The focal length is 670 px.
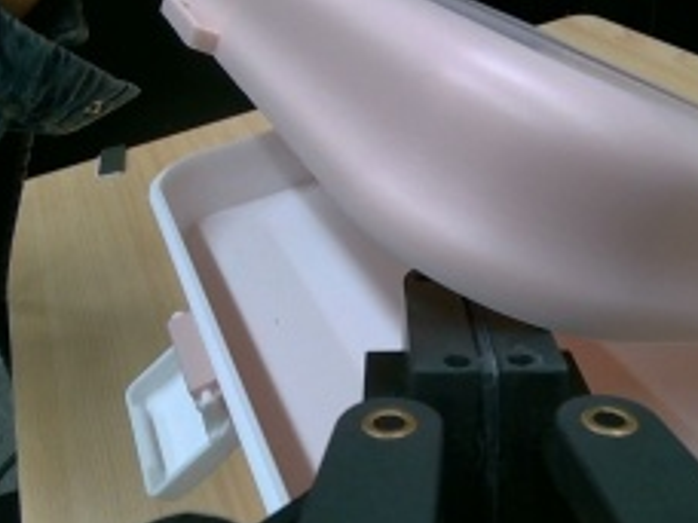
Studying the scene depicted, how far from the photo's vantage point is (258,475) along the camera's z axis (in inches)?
5.89

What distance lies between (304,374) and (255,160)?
0.357 ft

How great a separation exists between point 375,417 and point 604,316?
0.104 feet

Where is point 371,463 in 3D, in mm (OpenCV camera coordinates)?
(2, 20, 64)

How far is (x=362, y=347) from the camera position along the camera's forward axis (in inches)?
8.36

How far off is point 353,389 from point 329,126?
0.349 ft

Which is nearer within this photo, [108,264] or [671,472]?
[671,472]

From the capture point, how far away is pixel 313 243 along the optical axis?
10.21 inches

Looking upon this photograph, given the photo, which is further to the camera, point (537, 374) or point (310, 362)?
point (310, 362)

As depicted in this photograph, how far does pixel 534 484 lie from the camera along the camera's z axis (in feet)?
0.257

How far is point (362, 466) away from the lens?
6.3 centimetres

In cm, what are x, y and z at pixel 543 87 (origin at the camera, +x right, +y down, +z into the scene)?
(2.3, -2.0, 7.6)

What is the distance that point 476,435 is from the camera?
0.078m

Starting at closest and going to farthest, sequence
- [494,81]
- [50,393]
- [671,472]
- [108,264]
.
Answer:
[671,472]
[494,81]
[50,393]
[108,264]

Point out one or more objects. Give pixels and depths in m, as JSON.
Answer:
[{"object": "white latch", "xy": [163, 429], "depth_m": 0.199}]

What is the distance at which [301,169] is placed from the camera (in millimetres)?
289

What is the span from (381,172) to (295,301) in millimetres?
144

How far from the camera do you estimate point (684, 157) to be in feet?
0.243
